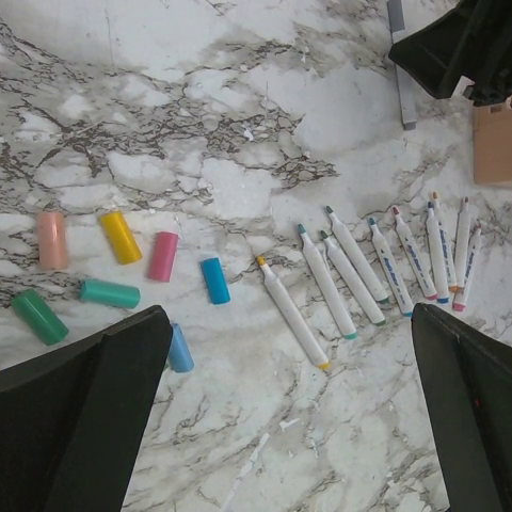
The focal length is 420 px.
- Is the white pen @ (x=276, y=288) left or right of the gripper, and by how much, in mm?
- 16 millimetres left
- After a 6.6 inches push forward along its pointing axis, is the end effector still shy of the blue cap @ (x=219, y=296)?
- no
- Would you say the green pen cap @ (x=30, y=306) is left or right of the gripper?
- left
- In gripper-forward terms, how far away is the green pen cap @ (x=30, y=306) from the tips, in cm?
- about 4 centimetres
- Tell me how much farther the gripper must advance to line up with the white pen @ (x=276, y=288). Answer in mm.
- about 102 millimetres
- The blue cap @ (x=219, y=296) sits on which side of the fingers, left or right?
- left
